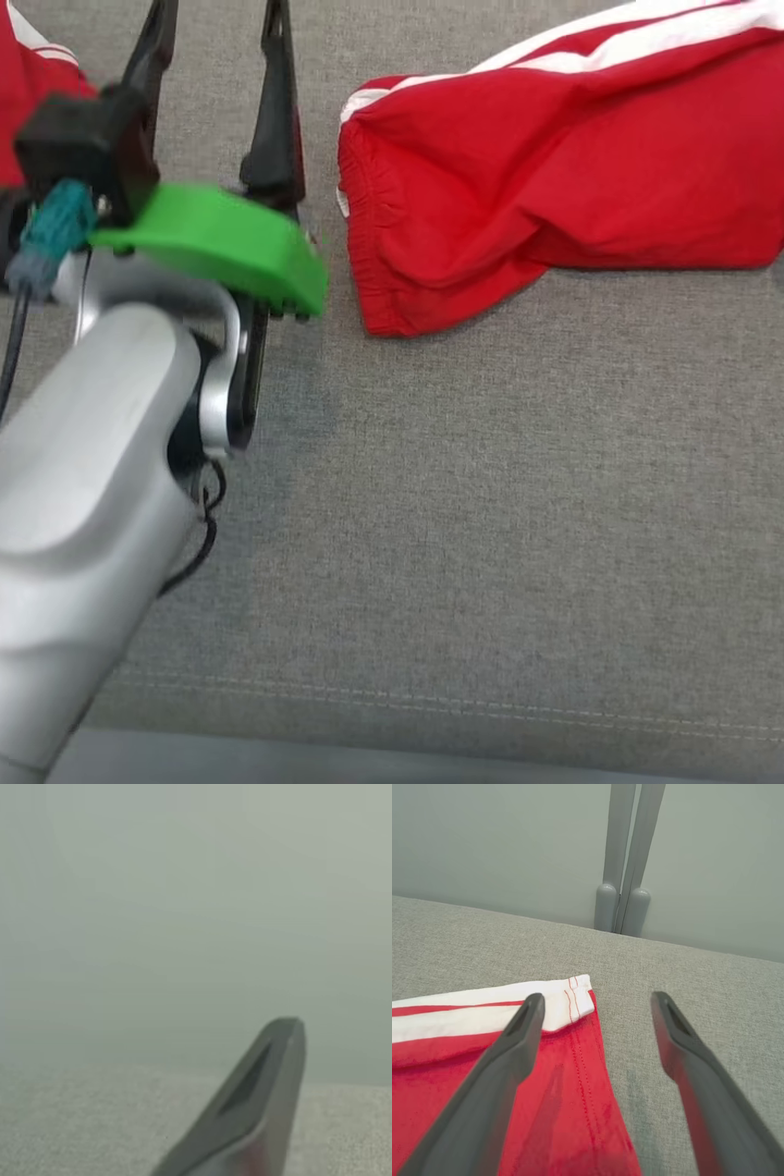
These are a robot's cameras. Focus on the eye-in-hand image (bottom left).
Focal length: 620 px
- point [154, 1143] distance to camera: 34.1 centimetres
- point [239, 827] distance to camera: 59.3 centimetres
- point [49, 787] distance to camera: 62.6 centimetres
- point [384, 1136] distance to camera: 32.7 centimetres
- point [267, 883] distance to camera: 61.0 centimetres
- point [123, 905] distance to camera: 66.3 centimetres
